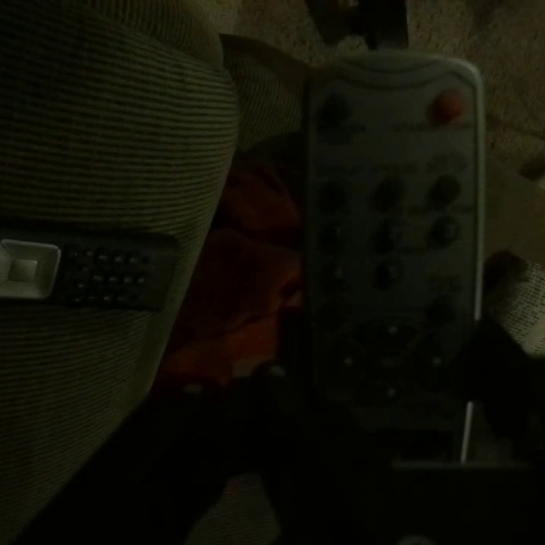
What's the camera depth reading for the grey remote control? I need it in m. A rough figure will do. 0.14
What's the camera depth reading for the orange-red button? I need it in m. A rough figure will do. 0.14
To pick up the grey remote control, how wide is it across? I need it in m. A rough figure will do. 0.05
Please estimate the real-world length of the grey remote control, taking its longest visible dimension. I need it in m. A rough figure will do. 0.10
